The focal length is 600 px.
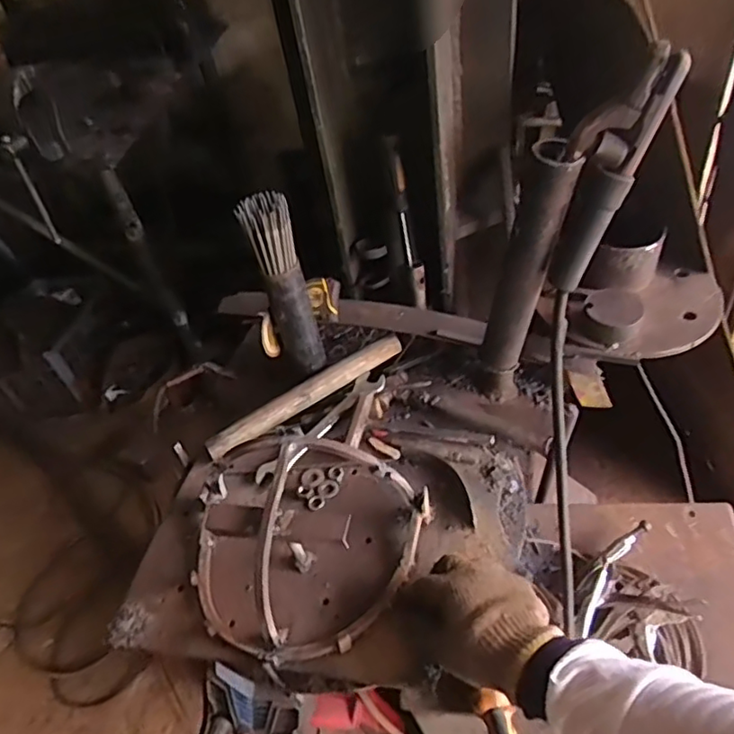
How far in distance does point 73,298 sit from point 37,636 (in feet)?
3.441

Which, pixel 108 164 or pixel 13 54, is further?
pixel 13 54

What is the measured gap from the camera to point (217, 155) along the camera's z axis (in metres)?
2.071

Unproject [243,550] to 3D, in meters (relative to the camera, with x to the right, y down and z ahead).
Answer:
(-0.142, 0.211, 0.692)

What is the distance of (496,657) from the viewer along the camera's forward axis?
1.614ft

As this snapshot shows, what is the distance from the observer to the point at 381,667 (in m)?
0.566

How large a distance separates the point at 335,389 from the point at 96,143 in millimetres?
816

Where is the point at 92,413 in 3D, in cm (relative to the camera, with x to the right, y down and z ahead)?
(-84.5, 14.2, 185.6)

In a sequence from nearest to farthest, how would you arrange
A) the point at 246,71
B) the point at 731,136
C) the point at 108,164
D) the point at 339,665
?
the point at 339,665, the point at 108,164, the point at 731,136, the point at 246,71

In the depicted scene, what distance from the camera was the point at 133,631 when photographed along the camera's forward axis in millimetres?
627

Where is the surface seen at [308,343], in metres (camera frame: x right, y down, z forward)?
(-0.076, -0.031, 0.789)

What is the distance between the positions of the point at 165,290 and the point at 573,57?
3.473 feet

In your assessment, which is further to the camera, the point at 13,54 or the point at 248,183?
the point at 248,183

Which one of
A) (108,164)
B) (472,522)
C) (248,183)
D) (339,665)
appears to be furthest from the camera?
(248,183)

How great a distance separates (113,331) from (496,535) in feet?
5.142

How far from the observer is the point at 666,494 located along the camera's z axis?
4.666 feet

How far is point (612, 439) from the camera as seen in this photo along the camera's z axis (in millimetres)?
1408

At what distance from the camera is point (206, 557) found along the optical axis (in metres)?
0.677

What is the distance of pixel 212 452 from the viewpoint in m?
0.750

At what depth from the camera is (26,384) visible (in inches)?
71.66

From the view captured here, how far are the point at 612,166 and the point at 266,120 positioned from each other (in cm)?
159.5

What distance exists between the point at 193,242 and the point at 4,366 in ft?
2.409
